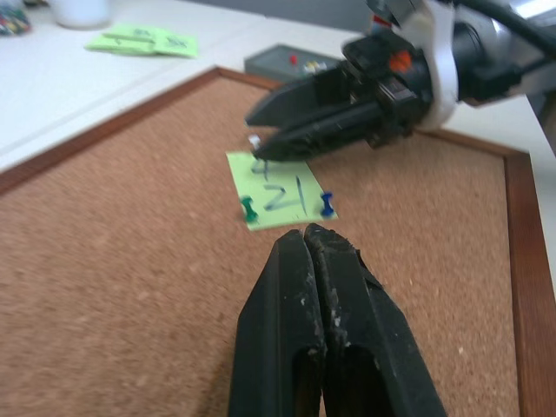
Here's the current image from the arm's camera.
please estimate depth for the green note @ [280, 190]
[millimeters] No need to be exact. Reply in plain English.
Answer: Maybe 207 mm.
Work out how far the blue pushpin @ [327, 206] is from the camera's viewpoint. [millimeters] No need to be exact. Reply in plain English.
Answer: Looks like 188 mm.
Estimate the true distance between the green pushpin @ [249, 209] and the blue pushpin @ [327, 206]. [millimeters] No need to be exact. Reply in plain English.
Answer: That's roughly 43 mm.
The spot at pixel [535, 88] and the green note @ [280, 190]: distance? [millimeters] No need to be exact. Reply in plain English.
Answer: approx 162 mm
what's the gap in depth from the spot at pixel [346, 90] to the spot at pixel [203, 82]
[millimeters] No need to be exact. Reply in plain English.
Answer: The spot at pixel [203, 82] sits 96 mm further back.
Checking: how far is the green pushpin @ [249, 209] from my camera right now? [millimeters] No need to be exact. Reply in plain English.
Answer: It's roughly 180 mm from the lens.
